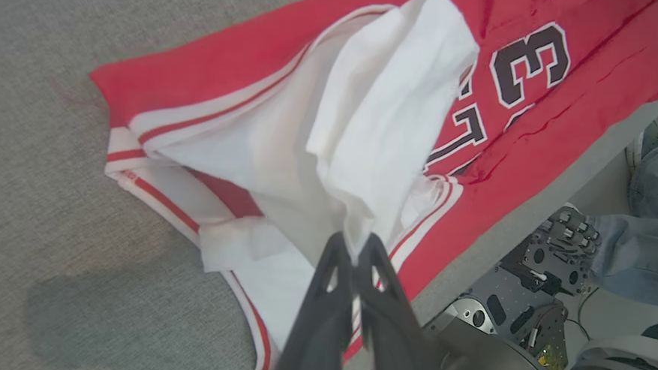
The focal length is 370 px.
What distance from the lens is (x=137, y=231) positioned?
0.177 metres

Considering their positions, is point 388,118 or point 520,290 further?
point 520,290

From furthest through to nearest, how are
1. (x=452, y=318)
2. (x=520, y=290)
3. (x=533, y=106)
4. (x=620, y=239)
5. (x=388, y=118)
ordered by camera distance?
(x=620, y=239), (x=520, y=290), (x=452, y=318), (x=533, y=106), (x=388, y=118)

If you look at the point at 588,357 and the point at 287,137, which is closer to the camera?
the point at 287,137

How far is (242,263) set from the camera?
0.596 ft

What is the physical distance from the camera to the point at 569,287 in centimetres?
57.3

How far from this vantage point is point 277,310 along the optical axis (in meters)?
0.195

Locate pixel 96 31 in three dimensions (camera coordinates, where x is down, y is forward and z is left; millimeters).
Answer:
(-65, 164, 98)

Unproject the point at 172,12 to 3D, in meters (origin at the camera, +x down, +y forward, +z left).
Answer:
(-0.077, 0.172, 0.069)

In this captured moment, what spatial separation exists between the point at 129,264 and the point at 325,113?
0.407 ft

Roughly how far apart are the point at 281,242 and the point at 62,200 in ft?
0.310

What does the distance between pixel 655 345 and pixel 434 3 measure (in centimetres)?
35.9

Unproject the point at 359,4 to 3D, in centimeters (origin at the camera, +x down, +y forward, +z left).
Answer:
(-9.4, 19.5, -1.6)

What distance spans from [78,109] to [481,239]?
10.10 inches

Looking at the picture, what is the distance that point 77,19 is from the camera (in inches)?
6.36

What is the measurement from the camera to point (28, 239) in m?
0.163

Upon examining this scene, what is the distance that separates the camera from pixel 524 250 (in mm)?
534

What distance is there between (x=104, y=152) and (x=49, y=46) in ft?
0.156

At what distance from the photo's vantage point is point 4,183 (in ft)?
0.519

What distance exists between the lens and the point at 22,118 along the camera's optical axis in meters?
0.158

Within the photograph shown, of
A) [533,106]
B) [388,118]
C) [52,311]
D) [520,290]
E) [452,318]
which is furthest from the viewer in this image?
[520,290]

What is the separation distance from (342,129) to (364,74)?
22 mm

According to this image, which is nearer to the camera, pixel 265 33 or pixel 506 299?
pixel 265 33
